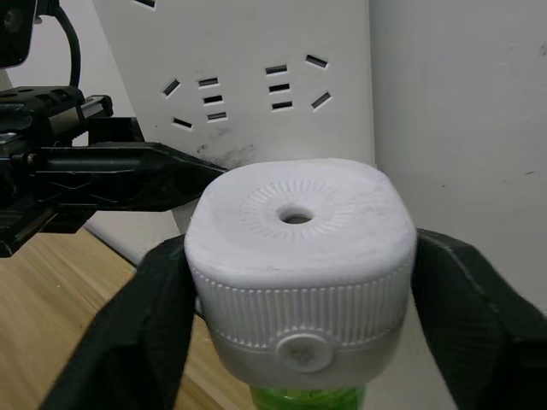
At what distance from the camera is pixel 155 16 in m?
0.104

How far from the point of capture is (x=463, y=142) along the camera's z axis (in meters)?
0.139

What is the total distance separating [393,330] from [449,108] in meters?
0.101

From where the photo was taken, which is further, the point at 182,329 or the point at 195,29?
the point at 195,29

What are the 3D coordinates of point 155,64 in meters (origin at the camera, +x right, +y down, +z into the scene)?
(-0.040, -0.048, 0.112)

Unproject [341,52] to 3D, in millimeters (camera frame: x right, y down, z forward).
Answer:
(23, -51, 111)

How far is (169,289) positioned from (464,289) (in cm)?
6.4

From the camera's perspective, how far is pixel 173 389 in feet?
0.246

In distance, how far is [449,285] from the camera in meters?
0.075

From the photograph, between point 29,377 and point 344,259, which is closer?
point 344,259

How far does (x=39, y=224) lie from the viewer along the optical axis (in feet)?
0.419

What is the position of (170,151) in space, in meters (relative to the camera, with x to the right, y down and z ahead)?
(-0.038, -0.020, 0.122)

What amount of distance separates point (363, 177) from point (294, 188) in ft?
0.067

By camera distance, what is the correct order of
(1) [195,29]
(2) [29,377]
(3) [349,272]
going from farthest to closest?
(2) [29,377]
(1) [195,29]
(3) [349,272]

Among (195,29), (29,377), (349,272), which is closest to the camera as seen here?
(349,272)

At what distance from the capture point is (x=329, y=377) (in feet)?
0.261

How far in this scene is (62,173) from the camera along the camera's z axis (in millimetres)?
123

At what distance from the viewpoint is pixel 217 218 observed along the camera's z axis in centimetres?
8.4

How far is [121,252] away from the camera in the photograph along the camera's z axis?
501 mm

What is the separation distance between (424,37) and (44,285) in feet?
1.694

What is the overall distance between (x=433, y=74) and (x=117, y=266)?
1.505 feet

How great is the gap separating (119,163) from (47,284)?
16.90 inches
